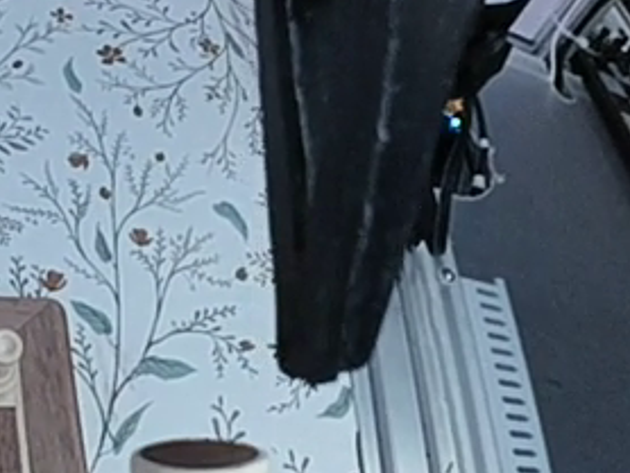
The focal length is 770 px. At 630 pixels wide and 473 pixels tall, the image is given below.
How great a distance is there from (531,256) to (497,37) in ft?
0.566

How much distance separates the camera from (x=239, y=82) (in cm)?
50.6

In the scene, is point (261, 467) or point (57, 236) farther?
point (57, 236)

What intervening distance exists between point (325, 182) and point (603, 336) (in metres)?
0.496

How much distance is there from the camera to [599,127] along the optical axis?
2.385 ft

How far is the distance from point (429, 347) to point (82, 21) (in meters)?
0.298

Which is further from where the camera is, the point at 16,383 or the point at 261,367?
the point at 261,367

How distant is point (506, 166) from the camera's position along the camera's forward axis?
1.952ft

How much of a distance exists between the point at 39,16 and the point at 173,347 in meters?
0.242

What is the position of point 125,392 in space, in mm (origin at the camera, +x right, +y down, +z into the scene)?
(-83, 70, 332)

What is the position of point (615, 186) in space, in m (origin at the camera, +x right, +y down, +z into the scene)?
(0.273, -0.044, 0.667)

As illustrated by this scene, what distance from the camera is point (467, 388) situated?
1.412 feet

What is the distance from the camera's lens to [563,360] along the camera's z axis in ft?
1.593

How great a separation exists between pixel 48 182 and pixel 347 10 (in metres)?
0.339

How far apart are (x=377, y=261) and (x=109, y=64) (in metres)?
0.420

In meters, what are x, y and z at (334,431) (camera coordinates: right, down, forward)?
(0.011, 0.095, 0.373)

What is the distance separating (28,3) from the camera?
1.513 ft

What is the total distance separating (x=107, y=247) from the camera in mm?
376

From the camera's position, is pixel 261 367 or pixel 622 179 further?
pixel 622 179

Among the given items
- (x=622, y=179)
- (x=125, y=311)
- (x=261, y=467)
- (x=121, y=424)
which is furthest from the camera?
(x=622, y=179)

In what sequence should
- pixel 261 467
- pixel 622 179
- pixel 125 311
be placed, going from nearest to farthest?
pixel 261 467, pixel 125 311, pixel 622 179

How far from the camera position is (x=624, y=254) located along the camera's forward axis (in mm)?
604

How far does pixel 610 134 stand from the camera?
73.2cm
